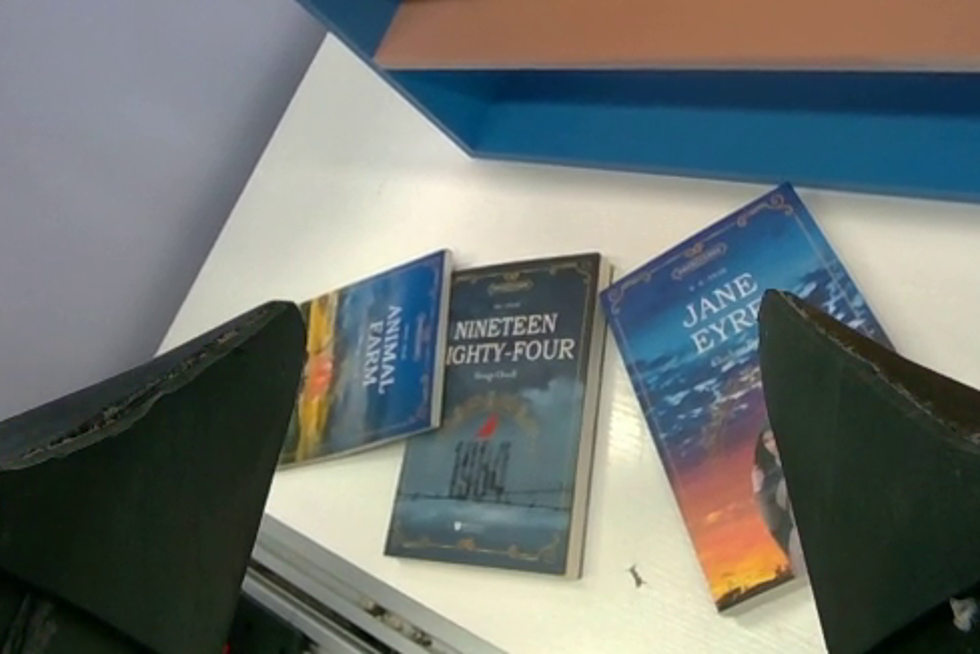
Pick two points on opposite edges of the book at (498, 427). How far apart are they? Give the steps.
True size: about 20.3 cm
Endpoints: (482, 564), (519, 263)
Size in pixels = sqrt((519 - 482)^2 + (564 - 263)^2) = 303 px
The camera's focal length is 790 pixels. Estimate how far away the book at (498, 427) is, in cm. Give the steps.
Distance = focal length * true size / size in pixels = 790 * 20.3 / 303 = 52.9 cm
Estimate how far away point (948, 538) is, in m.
0.08
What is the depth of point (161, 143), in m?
0.80
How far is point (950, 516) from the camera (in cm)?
7.7
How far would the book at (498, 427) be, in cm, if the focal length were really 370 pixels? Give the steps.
Distance = focal length * true size / size in pixels = 370 * 20.3 / 303 = 24.8 cm
